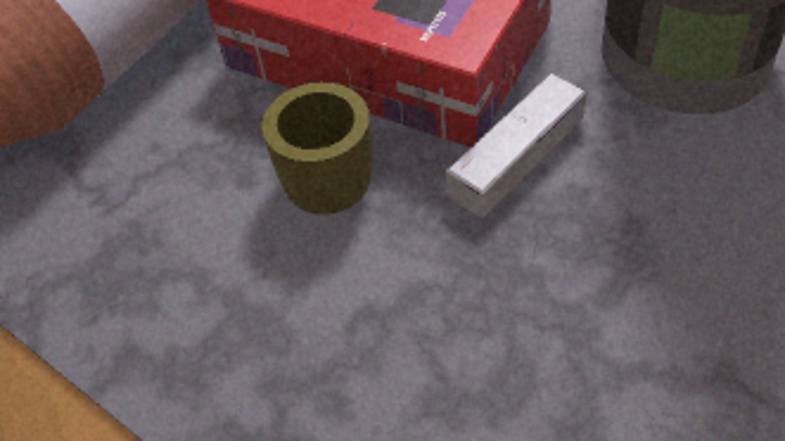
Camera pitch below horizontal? 53 deg
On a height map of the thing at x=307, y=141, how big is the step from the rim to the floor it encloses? 23 mm
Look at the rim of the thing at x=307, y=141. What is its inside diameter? 22 mm
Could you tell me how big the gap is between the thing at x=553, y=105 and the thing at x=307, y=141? 23 mm
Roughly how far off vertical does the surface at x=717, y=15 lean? 0 deg
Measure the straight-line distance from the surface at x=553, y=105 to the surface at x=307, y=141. 77 mm
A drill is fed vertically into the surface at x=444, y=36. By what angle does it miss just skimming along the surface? 90 deg
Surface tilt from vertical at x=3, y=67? 29 deg
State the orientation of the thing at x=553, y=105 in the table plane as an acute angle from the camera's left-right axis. 48 deg
